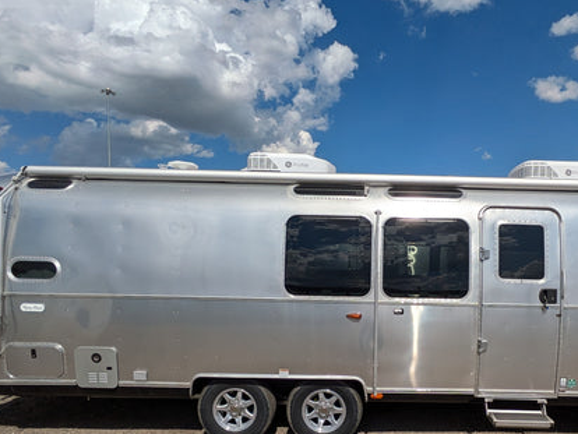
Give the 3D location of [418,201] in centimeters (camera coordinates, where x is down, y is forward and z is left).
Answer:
(-15, 463, -133)

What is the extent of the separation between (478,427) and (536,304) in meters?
1.57

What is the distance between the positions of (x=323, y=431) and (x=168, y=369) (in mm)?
1697

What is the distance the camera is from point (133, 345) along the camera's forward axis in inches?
190

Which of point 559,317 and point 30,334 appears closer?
point 559,317

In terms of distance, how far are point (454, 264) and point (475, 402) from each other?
5.64 ft

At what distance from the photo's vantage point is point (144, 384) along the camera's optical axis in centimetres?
480

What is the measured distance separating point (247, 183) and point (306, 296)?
1320mm

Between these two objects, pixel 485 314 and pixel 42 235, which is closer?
pixel 485 314

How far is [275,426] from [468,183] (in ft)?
11.2

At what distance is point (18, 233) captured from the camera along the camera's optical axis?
517 cm

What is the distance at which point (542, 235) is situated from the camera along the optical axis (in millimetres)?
4334

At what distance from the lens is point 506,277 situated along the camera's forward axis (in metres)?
4.30

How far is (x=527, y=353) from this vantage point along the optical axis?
4.16 metres

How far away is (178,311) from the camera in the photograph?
4759 mm

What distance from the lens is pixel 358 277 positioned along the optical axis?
14.9 feet

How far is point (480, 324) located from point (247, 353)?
7.77 ft

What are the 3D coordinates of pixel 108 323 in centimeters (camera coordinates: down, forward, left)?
(109, 486, 176)

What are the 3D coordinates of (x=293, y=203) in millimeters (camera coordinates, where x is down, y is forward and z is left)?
(-114, 4816, -82)

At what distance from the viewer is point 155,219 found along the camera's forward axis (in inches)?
196
